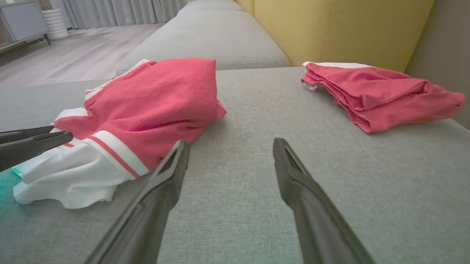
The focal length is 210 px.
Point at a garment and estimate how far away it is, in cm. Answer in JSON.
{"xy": [143, 103], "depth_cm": 21.7}
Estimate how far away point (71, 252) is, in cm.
15.9
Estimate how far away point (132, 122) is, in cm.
19.0
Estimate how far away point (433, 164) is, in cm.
21.3
